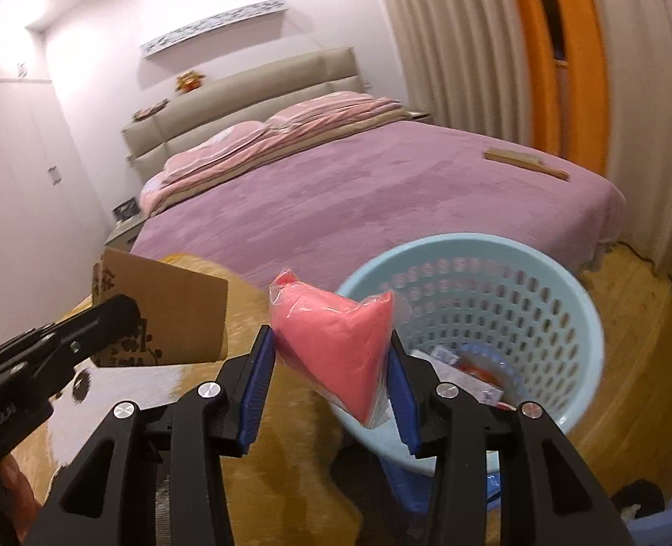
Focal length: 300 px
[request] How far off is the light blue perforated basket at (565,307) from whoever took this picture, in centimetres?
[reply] Its depth is about 22.7 centimetres.
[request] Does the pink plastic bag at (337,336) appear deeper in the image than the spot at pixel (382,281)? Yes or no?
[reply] no
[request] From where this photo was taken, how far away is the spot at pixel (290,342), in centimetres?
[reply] Roughly 11.0 centimetres from the viewpoint.
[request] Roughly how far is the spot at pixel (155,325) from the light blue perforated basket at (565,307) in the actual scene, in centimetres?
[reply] They're about 33.2 centimetres apart.
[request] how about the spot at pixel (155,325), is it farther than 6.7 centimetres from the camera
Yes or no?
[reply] yes
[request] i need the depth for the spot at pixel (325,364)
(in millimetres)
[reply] It's roughly 102 millimetres from the lens.
